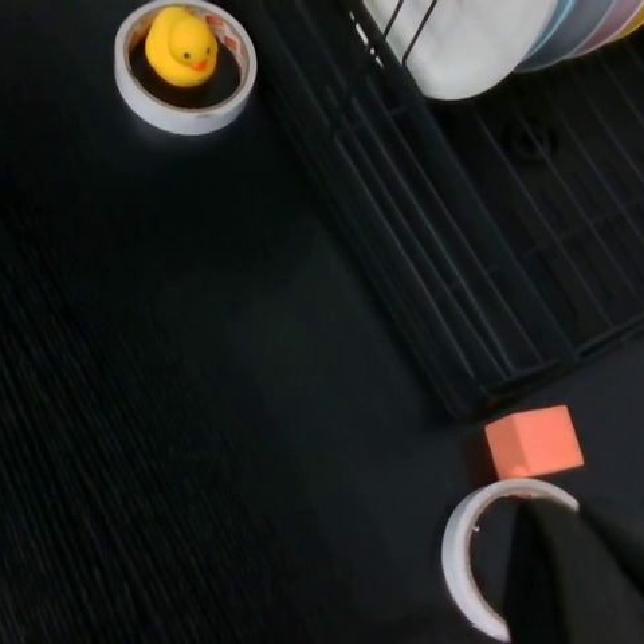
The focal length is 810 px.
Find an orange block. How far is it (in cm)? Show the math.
Position in the image: (535, 440)
Edge pixels: (488, 454), (575, 432)
Size in the image = √((575 - 488)² + (454 - 432)²) = 90 px
True size ≈ 5.3 cm
Distance from the camera = focal length · true size / size in the image = 810 · 5.3 / 90 = 47.7 cm
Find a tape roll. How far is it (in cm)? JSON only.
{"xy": [482, 556], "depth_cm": 49.4}
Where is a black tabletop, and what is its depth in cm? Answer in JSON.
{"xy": [63, 377], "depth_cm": 47.8}
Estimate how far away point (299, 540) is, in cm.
47.5
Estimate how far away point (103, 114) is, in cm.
53.4
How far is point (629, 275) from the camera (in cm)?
57.0
